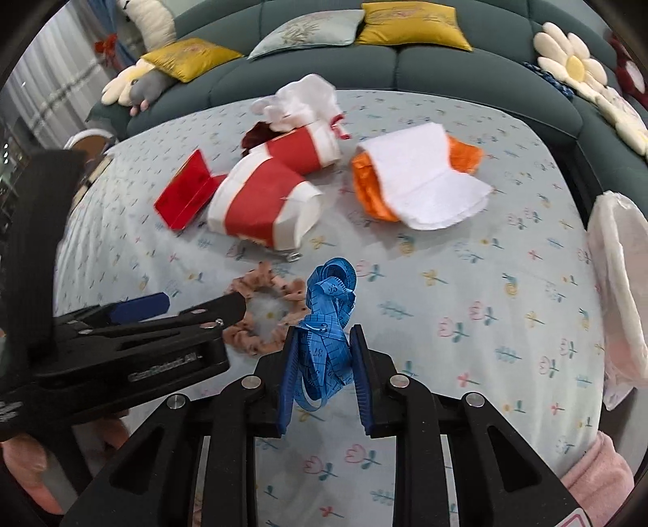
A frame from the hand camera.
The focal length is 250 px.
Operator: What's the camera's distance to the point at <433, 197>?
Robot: Around 0.200 metres
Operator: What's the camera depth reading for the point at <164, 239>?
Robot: Around 0.256 metres
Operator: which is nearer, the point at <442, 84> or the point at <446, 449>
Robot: The point at <446, 449>
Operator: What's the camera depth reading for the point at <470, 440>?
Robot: Around 0.051 metres
